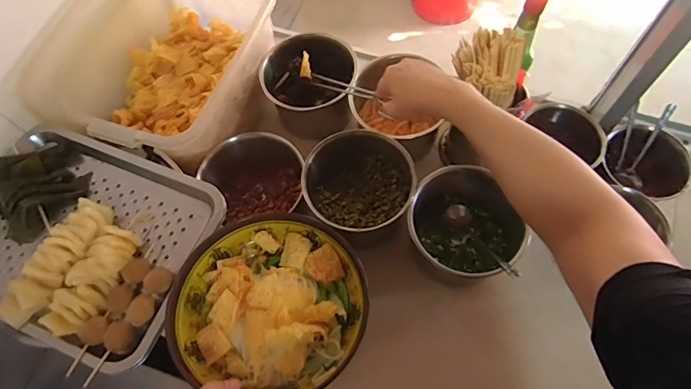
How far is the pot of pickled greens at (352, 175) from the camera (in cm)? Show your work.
Edge pixels: (301, 181), (417, 181)
True size: about 18.9 cm
Size in pixels = 417 - 301 = 116 px
Focal length: about 430 px
Depth = focal length * true size / size in pixels = 430 * 18.9 / 116 = 70.1 cm
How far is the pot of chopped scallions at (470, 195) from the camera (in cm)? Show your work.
Edge pixels: (407, 226), (528, 227)
True size: about 19.1 cm
Size in pixels = sqrt((528 - 407)^2 + (227 - 226)^2) = 121 px
Depth = focal length * true size / size in pixels = 430 * 19.1 / 121 = 67.9 cm
